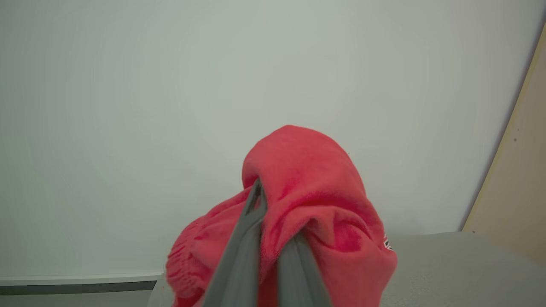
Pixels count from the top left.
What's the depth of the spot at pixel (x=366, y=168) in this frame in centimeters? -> 74.4
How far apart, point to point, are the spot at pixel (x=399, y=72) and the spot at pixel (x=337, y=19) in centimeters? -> 26.7
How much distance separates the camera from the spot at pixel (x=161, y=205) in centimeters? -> 62.3
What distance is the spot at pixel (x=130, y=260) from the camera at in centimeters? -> 65.2
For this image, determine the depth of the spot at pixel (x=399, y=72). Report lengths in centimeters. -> 66.4
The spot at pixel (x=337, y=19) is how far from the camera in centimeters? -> 57.6
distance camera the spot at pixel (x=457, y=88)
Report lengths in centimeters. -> 73.2
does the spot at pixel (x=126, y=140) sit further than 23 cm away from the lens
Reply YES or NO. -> YES
